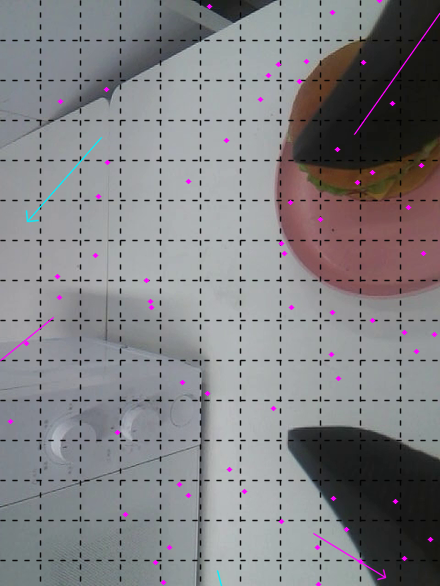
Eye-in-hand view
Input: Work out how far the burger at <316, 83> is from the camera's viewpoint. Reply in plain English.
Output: 12.5 inches, roughly.
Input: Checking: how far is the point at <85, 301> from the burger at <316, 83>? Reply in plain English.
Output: Estimated: 21.8 inches.
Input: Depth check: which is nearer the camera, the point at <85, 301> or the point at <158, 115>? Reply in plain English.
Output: The closer one is the point at <158, 115>.
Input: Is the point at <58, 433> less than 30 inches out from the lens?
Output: yep
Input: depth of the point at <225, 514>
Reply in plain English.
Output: The point at <225, 514> sits about 21.3 inches away.
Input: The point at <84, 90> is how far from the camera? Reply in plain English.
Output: Roughly 30.5 inches.
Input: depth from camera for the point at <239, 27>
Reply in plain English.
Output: Looks like 20.3 inches.
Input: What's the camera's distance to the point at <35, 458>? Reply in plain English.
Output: The depth is 16.2 inches.
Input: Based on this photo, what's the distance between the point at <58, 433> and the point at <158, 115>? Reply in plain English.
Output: My estimate is 16.9 inches.
